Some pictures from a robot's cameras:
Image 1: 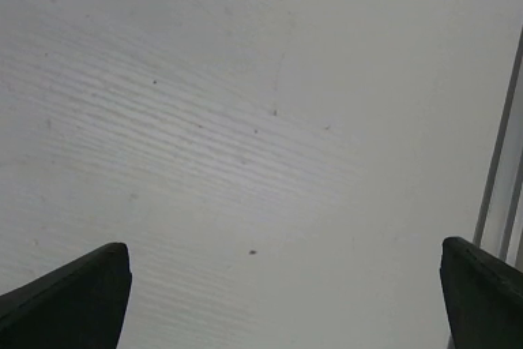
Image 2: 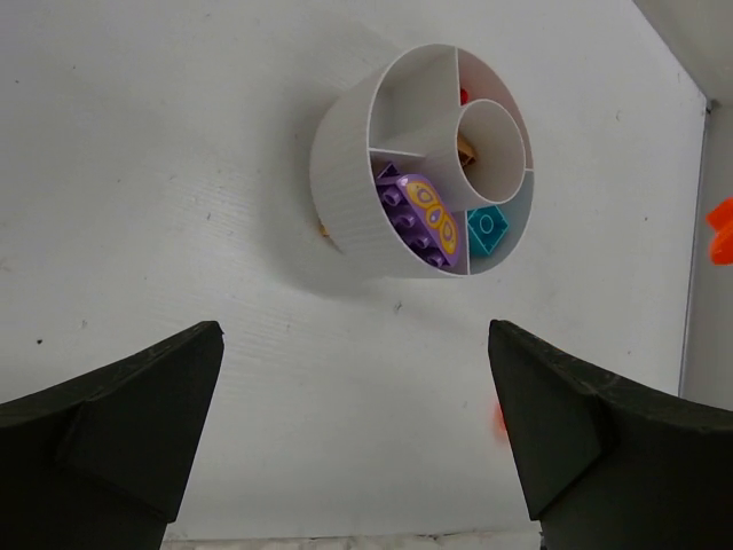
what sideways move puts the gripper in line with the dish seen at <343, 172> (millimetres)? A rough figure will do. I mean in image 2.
left 8
